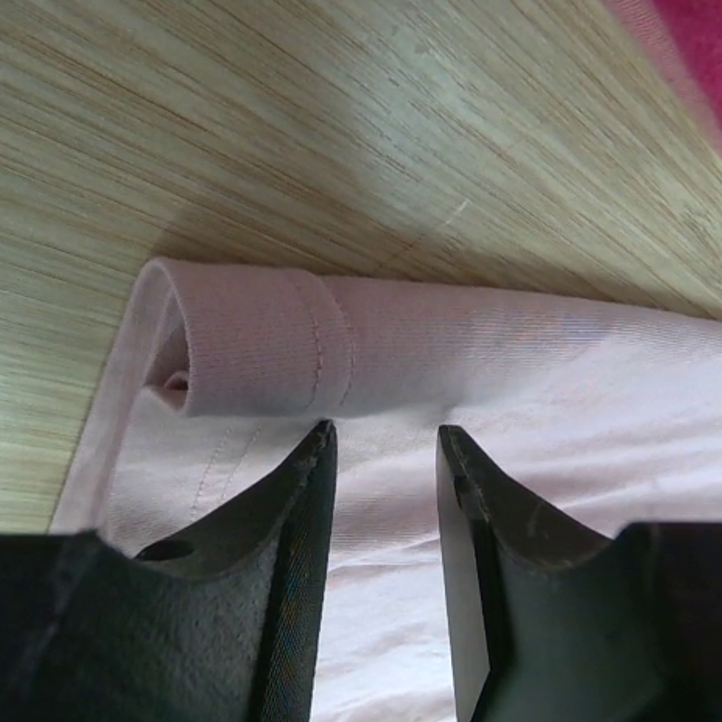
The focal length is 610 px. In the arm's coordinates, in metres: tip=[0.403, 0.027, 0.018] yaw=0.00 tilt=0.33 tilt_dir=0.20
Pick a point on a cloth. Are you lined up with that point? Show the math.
Cloth: at (630, 414)
Where the gripper would land: (388, 429)
Error right in the image ≈ 0.077 m
Error up in the image ≈ -0.024 m, ignoring height (the point only appears above the landing spot because of the viewpoint)
Image right, in the arm's axes = (cos(yaw), sin(yaw)) = (cos(0.00), sin(0.00)) = (1.000, 0.000)
Image up, in the arm's axes = (-sin(yaw), cos(yaw)) = (0.000, 1.000)
Move = error right × image right + error up × image up = 0.077 × (1.000, 0.000) + (-0.024) × (0.000, 1.000) = (0.077, -0.024) m
New position = tip + move = (0.403, 0.027) + (0.077, -0.024) = (0.480, 0.003) m
Distance to move = √(0.077² + (-0.024)²) = 0.081 m
Lined up (within 0.02 m)? 0.081 ≥ 0.02, so no
